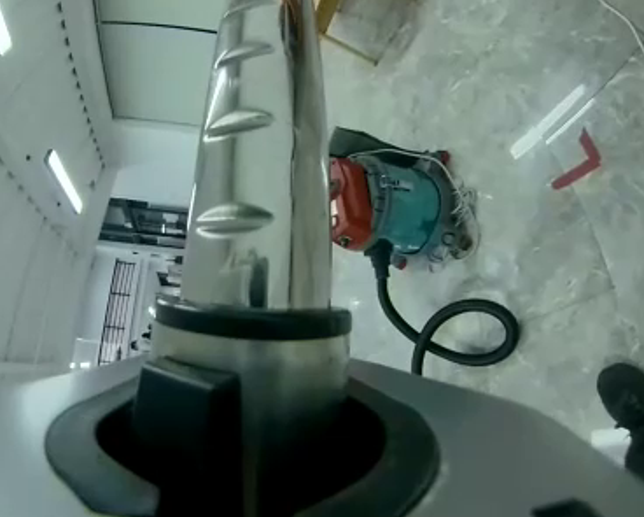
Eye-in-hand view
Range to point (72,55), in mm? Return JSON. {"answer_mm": 1800}
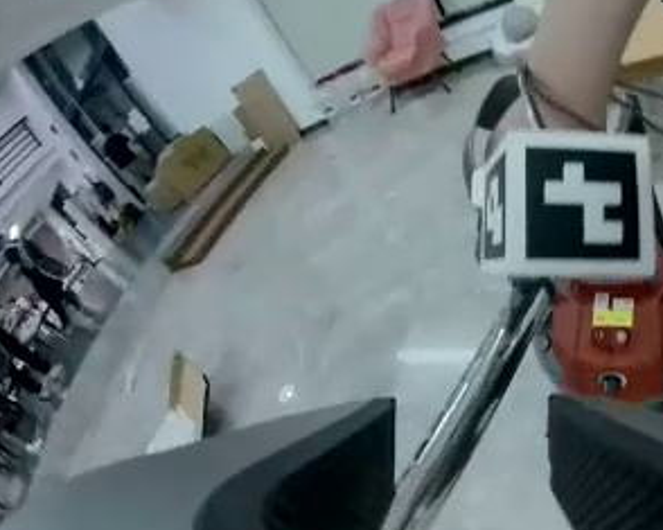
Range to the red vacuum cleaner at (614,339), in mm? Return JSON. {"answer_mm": 353}
